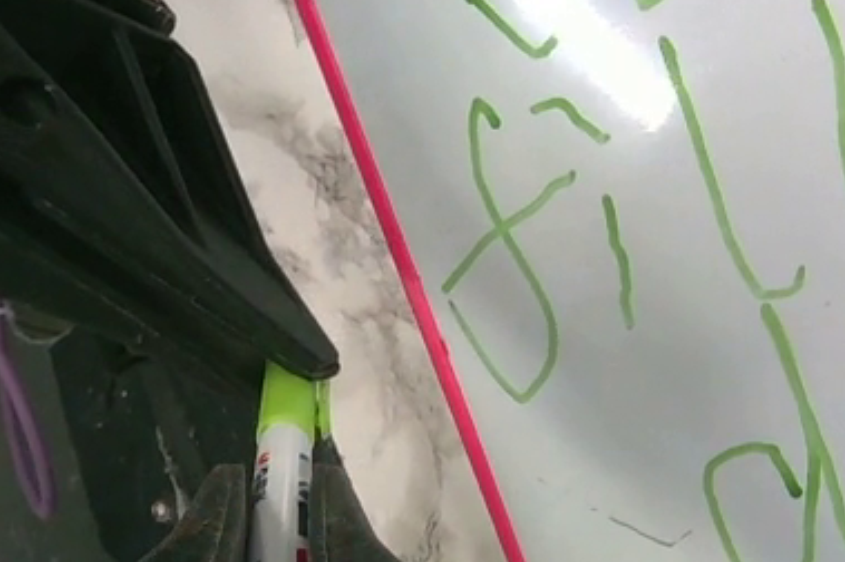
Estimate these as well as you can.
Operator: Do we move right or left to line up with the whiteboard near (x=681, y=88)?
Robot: right
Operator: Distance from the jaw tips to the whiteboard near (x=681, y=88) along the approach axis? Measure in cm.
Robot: 11.2cm
